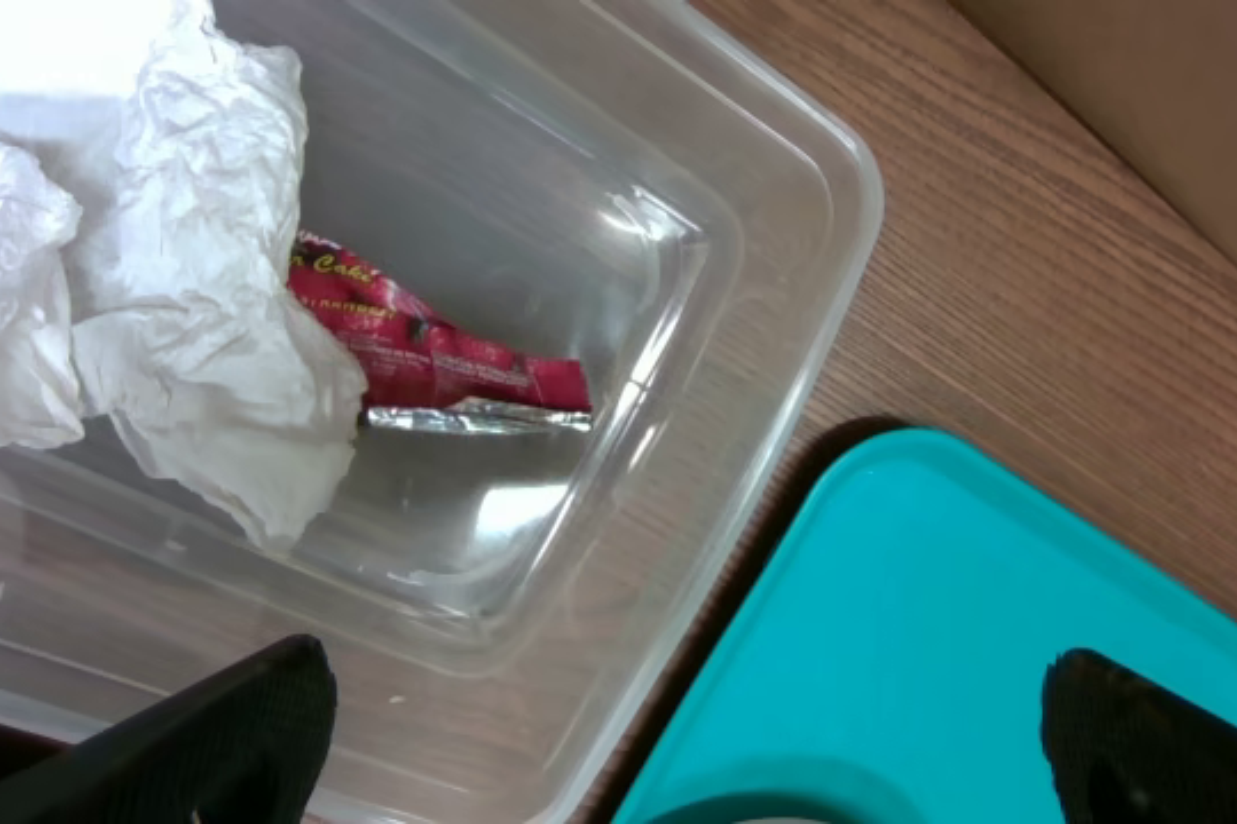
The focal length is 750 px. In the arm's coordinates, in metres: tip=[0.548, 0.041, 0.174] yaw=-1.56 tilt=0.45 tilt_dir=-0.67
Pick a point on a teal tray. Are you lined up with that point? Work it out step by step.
Teal tray: pixel (860, 712)
Spot straight below the gripper: (542, 455)
Error right in the image ≈ 0.131 m
Error up in the image ≈ -0.115 m
Image right, in the arm's axes = (cos(yaw), sin(yaw)) = (cos(-1.56), sin(-1.56)) = (0.011, -1.000)
Image up, in the arm's axes = (-sin(yaw), cos(yaw)) = (1.000, 0.011)
Move = error right × image right + error up × image up = 0.131 × (0.011, -1.000) + (-0.115) × (1.000, 0.011) = (-0.114, -0.132) m
Goal = tip + move = (0.548, 0.041) + (-0.114, -0.132) = (0.434, -0.091) m
Distance to move = √((-0.114)² + (-0.132)²) = 0.174 m
Lined up (within 0.02 m)? 0.174 ≥ 0.02, so no
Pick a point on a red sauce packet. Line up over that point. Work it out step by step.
Red sauce packet: pixel (452, 385)
Spot straight below the gripper: (542, 455)
Error right in the image ≈ -0.029 m
Error up in the image ≈ 0.027 m
Image right, in the arm's axes = (cos(yaw), sin(yaw)) = (cos(-1.56), sin(-1.56)) = (0.011, -1.000)
Image up, in the arm's axes = (-sin(yaw), cos(yaw)) = (1.000, 0.011)
Move = error right × image right + error up × image up = -0.029 × (0.011, -1.000) + 0.027 × (1.000, 0.011) = (0.027, 0.029) m
Goal = tip + move = (0.548, 0.041) + (0.027, 0.029) = (0.575, 0.070) m
Distance to move = √(0.027² + 0.029²) = 0.040 m
Lined up before moving (within 0.02 m)? 0.040 ≥ 0.02, so no
